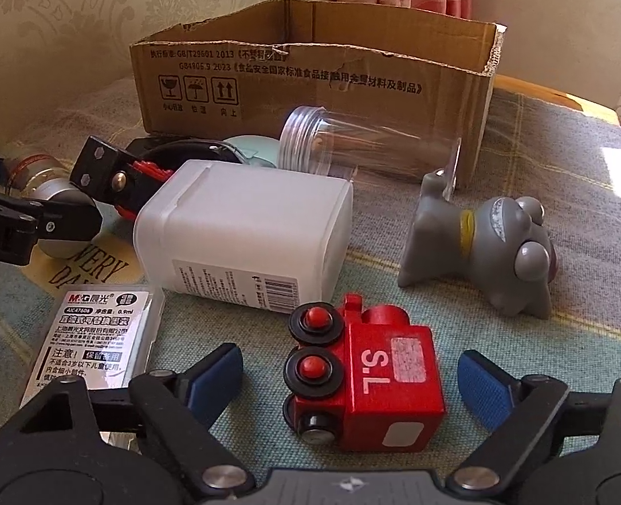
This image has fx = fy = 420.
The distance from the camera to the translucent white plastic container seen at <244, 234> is 16.3 cm.
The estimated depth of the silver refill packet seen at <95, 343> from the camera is 15.7 cm.
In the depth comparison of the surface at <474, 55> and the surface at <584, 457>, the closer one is the surface at <584, 457>.
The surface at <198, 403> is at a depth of 10.7 cm.
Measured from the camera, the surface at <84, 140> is 32.7 cm away.
